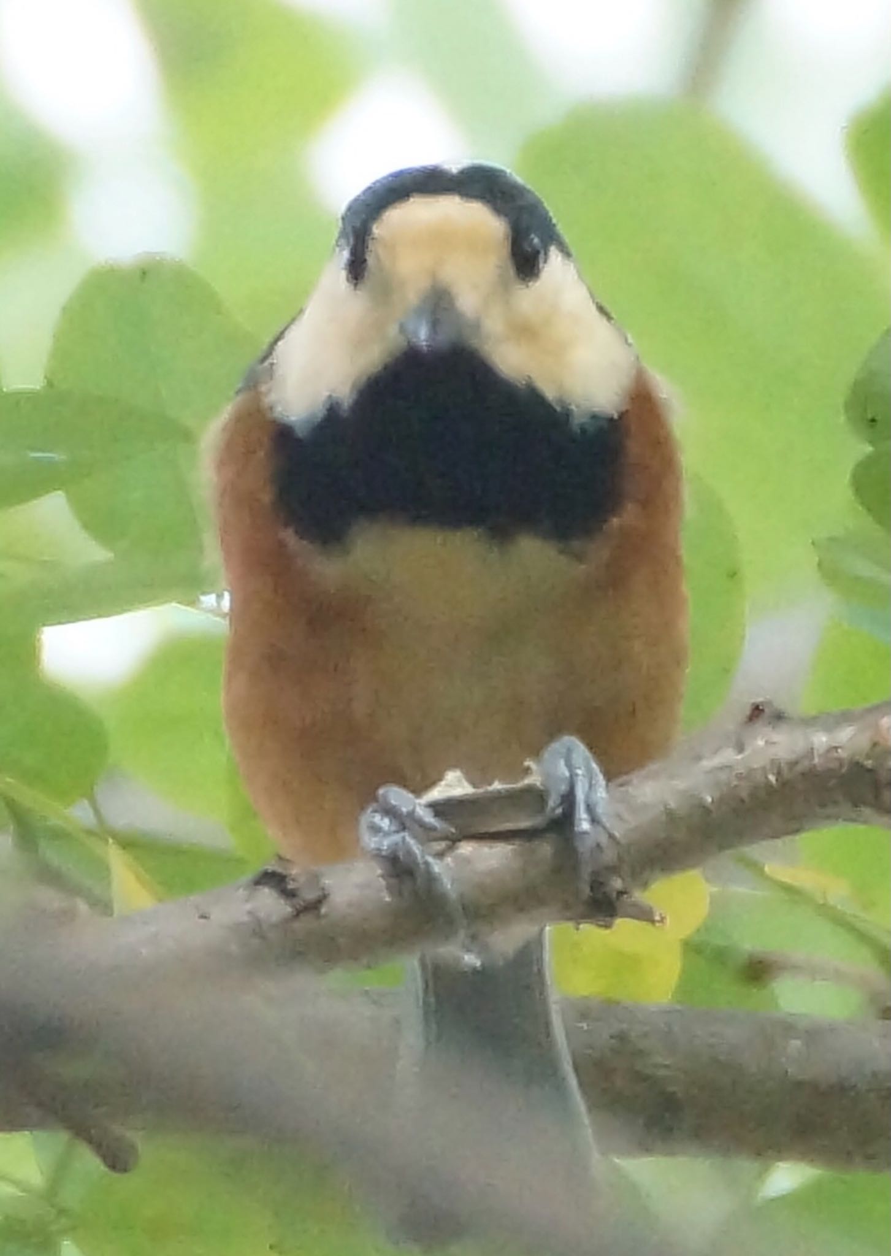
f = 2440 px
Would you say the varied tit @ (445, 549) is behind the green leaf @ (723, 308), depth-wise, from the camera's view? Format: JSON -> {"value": false}
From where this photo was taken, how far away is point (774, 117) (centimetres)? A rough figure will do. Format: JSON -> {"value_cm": 31}
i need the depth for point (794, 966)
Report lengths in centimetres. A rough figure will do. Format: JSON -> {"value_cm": 28}
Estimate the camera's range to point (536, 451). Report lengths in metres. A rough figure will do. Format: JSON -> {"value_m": 0.25}
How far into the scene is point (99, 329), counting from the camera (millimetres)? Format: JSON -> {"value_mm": 273}
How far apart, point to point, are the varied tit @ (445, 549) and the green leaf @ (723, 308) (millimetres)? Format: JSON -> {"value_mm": 58}
